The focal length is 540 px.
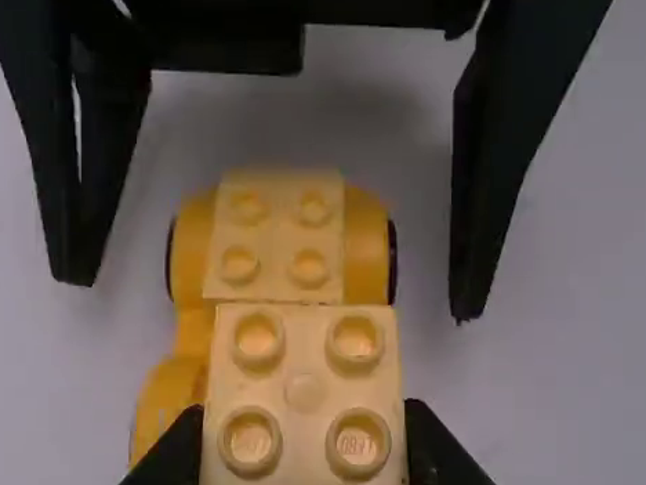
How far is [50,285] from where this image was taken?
167mm

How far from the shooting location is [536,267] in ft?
0.57

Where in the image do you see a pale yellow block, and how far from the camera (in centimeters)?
[305,387], 8.6 centimeters

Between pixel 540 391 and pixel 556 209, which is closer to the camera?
pixel 540 391

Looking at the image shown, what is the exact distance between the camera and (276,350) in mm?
88

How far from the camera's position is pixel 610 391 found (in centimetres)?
15.3

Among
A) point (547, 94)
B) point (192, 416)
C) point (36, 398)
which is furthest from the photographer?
point (36, 398)

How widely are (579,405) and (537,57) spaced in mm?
96

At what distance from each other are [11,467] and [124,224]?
7.9 centimetres

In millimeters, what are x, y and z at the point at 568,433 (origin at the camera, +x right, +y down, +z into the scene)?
(66, 51, 146)

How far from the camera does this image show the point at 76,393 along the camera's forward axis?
14.9 cm

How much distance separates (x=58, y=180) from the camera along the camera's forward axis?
0.412 feet

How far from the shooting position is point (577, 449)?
14.4cm

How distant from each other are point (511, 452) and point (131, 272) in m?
0.12

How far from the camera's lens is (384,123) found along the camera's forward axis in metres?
0.21

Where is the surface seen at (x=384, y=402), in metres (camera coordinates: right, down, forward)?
(0.010, 0.025, 0.086)

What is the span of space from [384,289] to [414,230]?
0.207 ft
